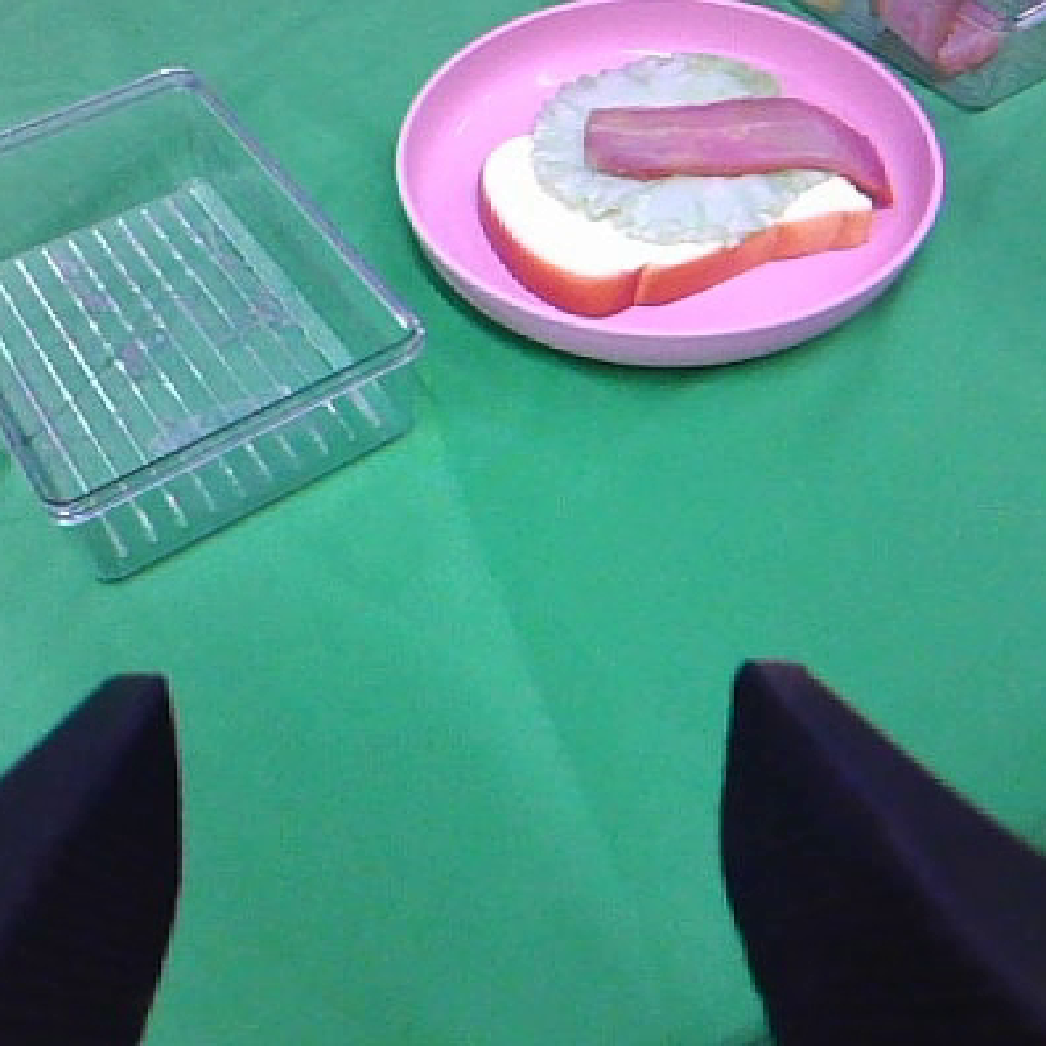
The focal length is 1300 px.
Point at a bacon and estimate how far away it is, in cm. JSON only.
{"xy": [746, 133], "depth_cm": 51.7}
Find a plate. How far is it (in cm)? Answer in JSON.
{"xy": [482, 99], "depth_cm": 56.3}
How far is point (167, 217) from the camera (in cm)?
54.9
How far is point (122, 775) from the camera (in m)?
0.10
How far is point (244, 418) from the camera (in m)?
0.41
